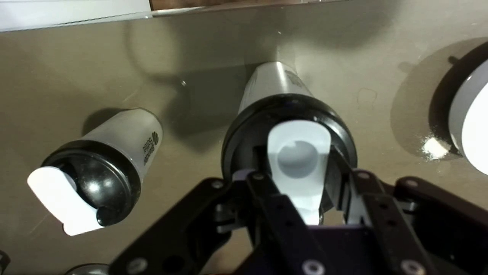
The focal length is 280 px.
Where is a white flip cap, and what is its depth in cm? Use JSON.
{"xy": [51, 184], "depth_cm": 24.1}
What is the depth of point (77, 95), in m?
0.385
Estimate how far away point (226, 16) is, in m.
0.333
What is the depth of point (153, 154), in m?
0.354
